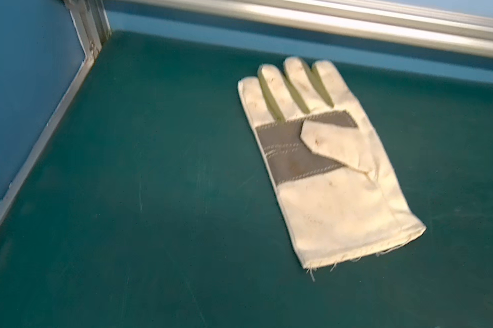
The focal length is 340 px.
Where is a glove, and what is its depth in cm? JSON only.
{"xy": [348, 217], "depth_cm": 31.8}
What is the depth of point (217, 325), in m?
0.264
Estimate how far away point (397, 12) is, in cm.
37.3
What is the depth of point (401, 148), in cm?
37.0
